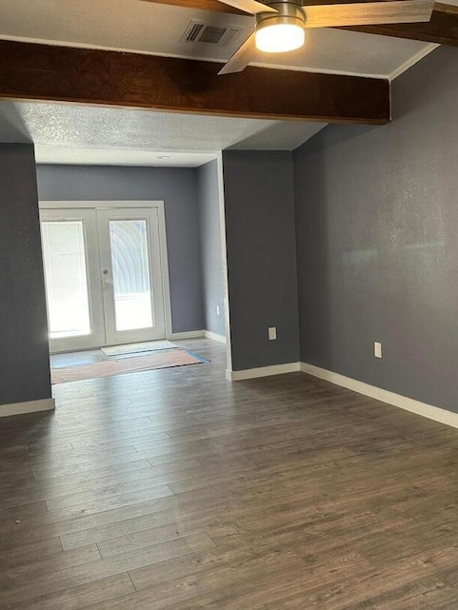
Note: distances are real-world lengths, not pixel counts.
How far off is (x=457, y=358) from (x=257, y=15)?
2544mm

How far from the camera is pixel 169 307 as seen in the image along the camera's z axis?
7780 millimetres

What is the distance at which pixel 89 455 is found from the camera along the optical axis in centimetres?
353

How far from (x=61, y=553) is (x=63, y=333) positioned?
5.11 m

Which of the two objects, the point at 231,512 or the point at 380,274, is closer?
the point at 231,512

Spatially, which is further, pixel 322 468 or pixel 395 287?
pixel 395 287

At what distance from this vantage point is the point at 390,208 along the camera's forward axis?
13.4 feet

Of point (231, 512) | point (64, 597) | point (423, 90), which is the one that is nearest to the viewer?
point (64, 597)

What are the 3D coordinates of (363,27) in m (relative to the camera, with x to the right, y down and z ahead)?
(0.75, -1.55, 2.88)

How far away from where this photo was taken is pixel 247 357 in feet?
17.5

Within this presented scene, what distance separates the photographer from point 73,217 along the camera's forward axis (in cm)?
712

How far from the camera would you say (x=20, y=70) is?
299 cm

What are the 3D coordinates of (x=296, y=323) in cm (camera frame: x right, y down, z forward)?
(70, 19, 548)

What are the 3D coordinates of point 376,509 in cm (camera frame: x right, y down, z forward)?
(72, 99, 258)

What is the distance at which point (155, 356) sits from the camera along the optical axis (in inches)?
262

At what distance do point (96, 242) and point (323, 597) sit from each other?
602 centimetres

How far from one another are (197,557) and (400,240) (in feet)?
8.95

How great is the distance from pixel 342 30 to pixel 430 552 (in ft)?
9.42

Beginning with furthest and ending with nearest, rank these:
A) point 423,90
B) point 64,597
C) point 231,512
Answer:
1. point 423,90
2. point 231,512
3. point 64,597

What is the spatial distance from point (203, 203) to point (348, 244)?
3.49 metres

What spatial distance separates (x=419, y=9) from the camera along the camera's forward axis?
2.09 m

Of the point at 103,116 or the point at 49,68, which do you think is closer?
the point at 49,68

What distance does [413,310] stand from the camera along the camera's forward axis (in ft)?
12.9
